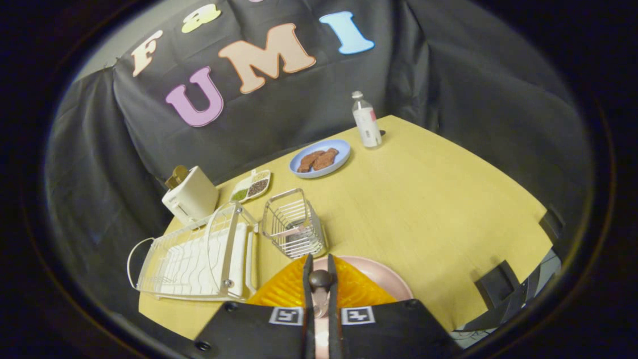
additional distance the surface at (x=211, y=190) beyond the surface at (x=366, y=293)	58.7 cm.
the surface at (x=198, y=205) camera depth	54.4 cm.
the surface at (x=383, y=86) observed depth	74.6 cm.
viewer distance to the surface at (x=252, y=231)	43.5 cm.
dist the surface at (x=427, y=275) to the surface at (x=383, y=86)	87.4 cm.
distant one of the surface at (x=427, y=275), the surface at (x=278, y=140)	The surface at (x=278, y=140).
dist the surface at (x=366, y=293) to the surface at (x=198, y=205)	63.8 cm.
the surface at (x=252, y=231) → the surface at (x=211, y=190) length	37.3 cm.
